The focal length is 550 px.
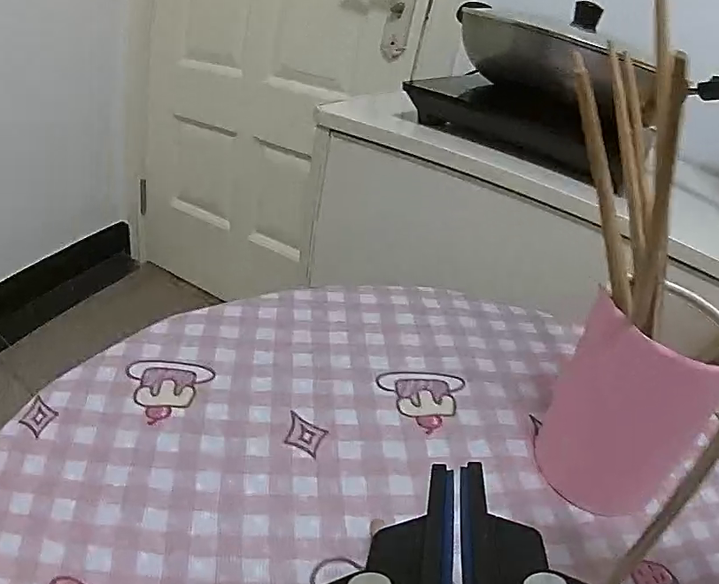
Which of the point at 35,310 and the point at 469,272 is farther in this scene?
the point at 35,310

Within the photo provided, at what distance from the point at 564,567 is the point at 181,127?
1460 millimetres

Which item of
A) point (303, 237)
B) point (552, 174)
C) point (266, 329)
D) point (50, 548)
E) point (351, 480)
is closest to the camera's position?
point (50, 548)

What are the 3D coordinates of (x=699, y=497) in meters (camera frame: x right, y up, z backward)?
(0.203, -0.123, -0.268)

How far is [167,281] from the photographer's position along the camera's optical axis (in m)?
1.65

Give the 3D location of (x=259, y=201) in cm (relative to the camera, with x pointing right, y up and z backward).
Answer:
(-25.7, 23.1, -137.5)

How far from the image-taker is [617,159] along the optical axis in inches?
20.33

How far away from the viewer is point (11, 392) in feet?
3.82

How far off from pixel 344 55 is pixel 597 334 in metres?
1.01

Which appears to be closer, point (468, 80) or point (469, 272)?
point (469, 272)

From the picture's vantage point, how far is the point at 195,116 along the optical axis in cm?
138.0

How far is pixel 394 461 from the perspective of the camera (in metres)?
0.28

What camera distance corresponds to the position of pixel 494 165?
1.718 ft

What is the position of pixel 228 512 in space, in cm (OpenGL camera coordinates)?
(-6.4, -10.0, -23.6)

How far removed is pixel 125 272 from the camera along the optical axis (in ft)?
5.46

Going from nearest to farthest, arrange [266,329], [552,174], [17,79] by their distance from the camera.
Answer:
1. [266,329]
2. [552,174]
3. [17,79]

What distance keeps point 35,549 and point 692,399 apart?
0.31 m

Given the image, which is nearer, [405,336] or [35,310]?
[405,336]

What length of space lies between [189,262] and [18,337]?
1.877ft

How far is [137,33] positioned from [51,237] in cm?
63.0

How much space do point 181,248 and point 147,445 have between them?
4.681 ft

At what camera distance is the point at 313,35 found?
1.11 meters

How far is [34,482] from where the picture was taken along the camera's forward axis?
22.7 centimetres
